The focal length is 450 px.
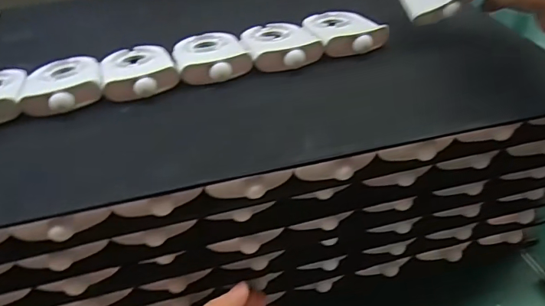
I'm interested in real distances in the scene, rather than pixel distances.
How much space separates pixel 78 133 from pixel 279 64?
0.526 ft

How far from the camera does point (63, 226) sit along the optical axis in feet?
0.872

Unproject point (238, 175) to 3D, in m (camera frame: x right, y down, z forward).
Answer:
(-0.022, 0.014, 0.282)

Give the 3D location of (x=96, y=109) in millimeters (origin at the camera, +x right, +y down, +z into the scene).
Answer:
(-134, -33, 339)

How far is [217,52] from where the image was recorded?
15.09 inches

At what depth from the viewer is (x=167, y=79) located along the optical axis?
348 mm

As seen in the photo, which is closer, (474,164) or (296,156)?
(296,156)

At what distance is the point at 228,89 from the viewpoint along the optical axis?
350mm

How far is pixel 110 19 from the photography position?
505mm

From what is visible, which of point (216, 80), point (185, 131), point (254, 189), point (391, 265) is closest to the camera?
point (254, 189)

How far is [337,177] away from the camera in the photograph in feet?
0.955

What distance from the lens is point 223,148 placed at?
299mm

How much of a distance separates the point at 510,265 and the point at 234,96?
29.8cm

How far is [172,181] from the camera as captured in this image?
278 mm

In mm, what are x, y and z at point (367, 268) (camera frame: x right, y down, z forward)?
(82, 100, 385)

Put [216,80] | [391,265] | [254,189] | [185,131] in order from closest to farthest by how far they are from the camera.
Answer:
[254,189], [185,131], [216,80], [391,265]

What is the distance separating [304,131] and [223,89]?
85 mm

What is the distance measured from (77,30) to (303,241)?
13.63 inches

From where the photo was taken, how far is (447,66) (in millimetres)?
354

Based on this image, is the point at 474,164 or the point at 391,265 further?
the point at 391,265

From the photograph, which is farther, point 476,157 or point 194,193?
point 476,157

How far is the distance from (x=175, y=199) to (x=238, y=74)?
0.122 meters

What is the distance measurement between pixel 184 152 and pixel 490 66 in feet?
0.805
